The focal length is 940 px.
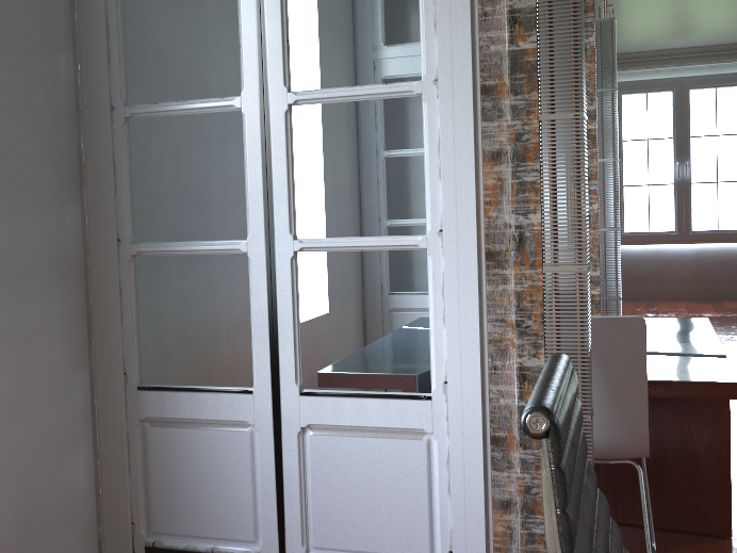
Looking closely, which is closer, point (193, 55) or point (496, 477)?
point (496, 477)

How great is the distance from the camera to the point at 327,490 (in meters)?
2.82

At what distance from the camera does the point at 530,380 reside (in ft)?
8.50

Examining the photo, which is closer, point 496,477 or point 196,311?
point 496,477

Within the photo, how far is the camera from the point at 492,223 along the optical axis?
2585 mm

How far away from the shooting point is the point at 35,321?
8.93ft

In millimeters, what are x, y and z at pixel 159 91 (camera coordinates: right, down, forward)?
(-647, -574, 2873)

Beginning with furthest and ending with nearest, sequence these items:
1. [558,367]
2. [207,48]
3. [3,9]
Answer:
[207,48] > [3,9] > [558,367]

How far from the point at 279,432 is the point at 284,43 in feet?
3.79

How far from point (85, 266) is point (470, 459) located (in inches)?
52.9

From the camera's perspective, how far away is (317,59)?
2.72 metres

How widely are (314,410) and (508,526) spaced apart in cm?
64

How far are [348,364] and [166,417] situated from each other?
24.7 inches

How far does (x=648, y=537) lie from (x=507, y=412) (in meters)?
0.74

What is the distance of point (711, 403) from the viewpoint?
358 cm

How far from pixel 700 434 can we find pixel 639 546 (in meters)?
0.47

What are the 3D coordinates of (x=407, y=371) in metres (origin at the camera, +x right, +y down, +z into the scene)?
(0.11, 0.27, 2.72)

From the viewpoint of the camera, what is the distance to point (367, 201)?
272 cm

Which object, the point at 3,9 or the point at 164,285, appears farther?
the point at 164,285

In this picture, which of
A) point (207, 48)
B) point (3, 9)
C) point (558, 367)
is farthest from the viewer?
point (207, 48)

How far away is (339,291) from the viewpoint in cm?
276

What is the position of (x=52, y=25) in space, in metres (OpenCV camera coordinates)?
(-0.97, -0.77, 2.81)

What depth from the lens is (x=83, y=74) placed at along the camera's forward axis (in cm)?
291
